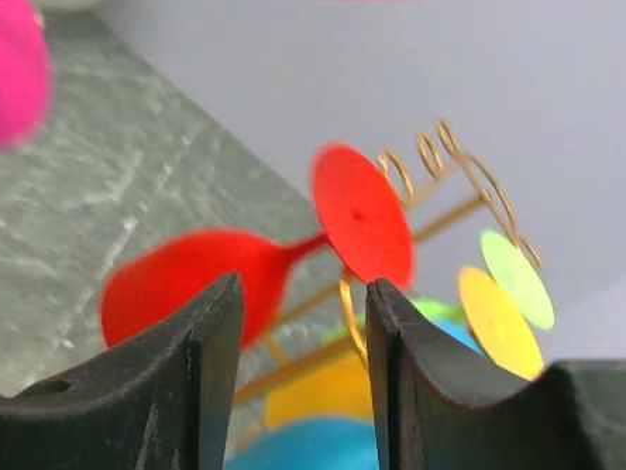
- For this image, is the spot at pixel (33, 336) less than 100 centimetres away from the camera? Answer yes or no.
- yes
- Is the spot at pixel (195, 143) in front of the spot at pixel (317, 171), as seen from the camera? Answer yes or no.
- no
- In this picture, how far from the camera is the spot at pixel (605, 139)?
- 76.2 centimetres
- Find the distance between the spot at pixel (230, 141) and the camera.
- 84.8 centimetres
- Estimate the camera's range to the spot at pixel (453, 377).
- 7.9 centimetres
- what depth is the spot at pixel (205, 216) at
- 71.6 centimetres
